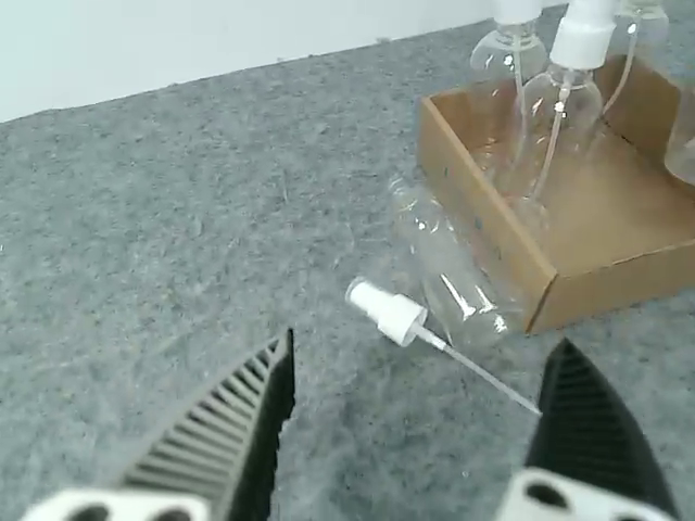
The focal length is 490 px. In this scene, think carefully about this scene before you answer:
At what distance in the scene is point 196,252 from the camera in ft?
1.015

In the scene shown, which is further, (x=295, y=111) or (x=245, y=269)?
(x=295, y=111)

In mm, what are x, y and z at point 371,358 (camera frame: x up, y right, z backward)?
(-50, 14, -256)

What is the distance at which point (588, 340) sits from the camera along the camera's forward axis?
10.05 inches

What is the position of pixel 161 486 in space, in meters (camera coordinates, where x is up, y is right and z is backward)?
(-0.035, -0.029, -0.078)

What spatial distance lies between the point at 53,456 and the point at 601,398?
24.3cm

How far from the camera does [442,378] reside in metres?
0.248

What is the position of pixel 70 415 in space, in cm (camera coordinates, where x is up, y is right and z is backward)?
(-7.7, -13.9, -24.8)

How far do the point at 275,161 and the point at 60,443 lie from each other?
22.9 centimetres

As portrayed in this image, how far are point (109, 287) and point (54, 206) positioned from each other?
97mm

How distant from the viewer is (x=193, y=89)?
0.437 m

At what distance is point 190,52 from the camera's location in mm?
450

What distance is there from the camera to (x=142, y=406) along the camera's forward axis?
0.818ft

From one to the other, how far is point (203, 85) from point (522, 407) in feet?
1.223

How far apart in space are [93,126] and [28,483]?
290 mm

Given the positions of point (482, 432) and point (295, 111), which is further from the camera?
point (295, 111)

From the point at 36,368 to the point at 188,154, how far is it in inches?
7.37

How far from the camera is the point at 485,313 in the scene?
0.272m

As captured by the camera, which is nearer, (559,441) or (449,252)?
(559,441)

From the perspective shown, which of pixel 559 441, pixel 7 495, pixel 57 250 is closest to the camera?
pixel 559 441

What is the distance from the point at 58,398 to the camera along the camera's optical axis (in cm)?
25.4

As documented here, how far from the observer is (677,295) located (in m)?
0.267

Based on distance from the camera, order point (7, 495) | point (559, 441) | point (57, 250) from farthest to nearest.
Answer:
1. point (57, 250)
2. point (7, 495)
3. point (559, 441)
